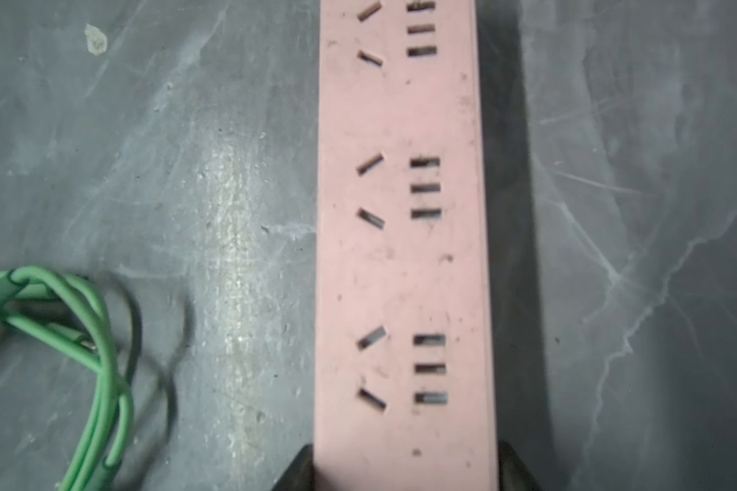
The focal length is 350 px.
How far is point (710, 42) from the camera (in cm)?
11.9
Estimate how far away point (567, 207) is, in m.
0.117
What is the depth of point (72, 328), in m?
0.125
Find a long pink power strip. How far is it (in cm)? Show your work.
Position in the image: (401, 231)
Opposite edges: (316, 272), (488, 272)
Span in the image = 488 - 316 = 172 px
Actual span ≈ 4.2 cm
Depth = focal length · actual span / span in the image = 350 · 4.2 / 172 = 8.5 cm
